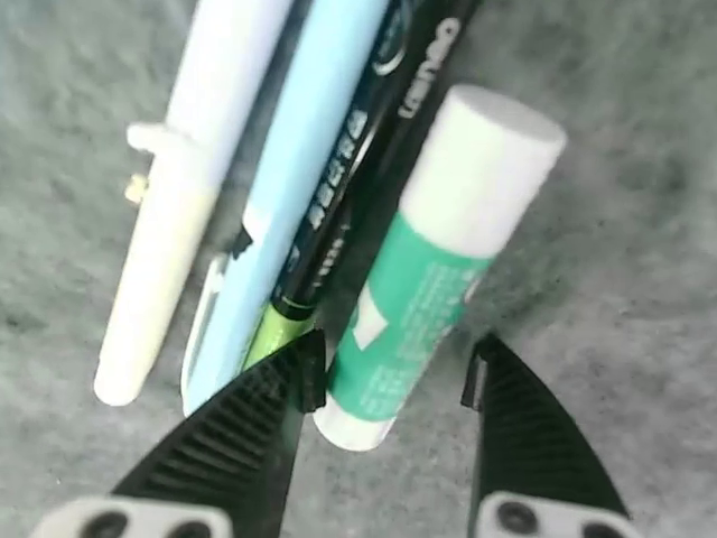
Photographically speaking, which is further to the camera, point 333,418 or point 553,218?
point 333,418

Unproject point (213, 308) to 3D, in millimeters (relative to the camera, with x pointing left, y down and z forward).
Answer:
(33, 11, 119)

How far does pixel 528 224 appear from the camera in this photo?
0.334 ft

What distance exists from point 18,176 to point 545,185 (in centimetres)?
10.4

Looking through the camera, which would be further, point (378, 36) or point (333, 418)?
point (333, 418)

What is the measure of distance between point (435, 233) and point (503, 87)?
27 mm

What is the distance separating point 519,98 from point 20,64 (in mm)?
87

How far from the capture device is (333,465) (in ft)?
0.507

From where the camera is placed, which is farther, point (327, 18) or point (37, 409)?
point (37, 409)

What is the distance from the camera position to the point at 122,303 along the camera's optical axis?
11.5 cm

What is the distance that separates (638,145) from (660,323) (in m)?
0.044

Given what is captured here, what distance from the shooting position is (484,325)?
0.386 feet

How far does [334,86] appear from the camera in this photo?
0.280ft

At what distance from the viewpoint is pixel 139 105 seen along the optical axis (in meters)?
0.093

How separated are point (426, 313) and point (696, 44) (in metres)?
0.063

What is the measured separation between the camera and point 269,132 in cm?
9.5

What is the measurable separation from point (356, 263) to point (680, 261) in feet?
0.219

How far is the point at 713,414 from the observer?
128mm

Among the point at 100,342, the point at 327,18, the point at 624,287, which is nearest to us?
the point at 327,18

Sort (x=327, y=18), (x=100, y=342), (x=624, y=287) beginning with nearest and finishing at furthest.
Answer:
(x=327, y=18) < (x=624, y=287) < (x=100, y=342)

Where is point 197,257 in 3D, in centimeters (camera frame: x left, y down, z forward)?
(3.5, -0.1, 11.6)

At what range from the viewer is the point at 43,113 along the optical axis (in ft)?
0.311

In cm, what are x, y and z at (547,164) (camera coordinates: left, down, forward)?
(-3.2, -1.6, 8.4)
